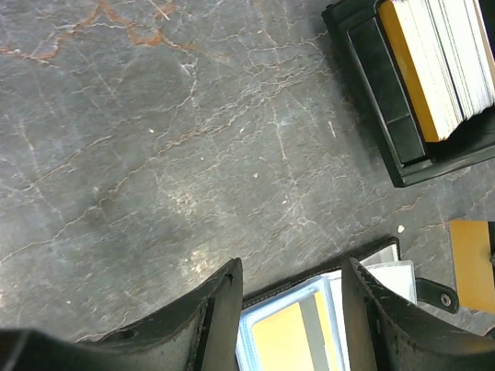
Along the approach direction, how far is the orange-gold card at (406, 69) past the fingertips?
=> 12 centimetres
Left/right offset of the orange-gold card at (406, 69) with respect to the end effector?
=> 7 centimetres to the right
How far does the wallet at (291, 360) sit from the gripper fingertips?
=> 11 centimetres
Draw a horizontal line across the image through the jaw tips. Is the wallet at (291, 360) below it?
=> yes
